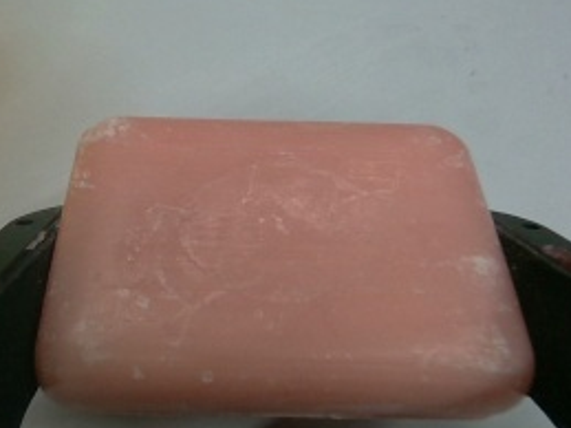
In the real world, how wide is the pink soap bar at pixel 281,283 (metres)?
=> Best guess: 0.049 metres.
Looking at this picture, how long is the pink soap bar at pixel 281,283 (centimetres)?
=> Somewhere around 7.1 centimetres.
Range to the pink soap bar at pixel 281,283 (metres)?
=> I'd estimate 0.072 metres.
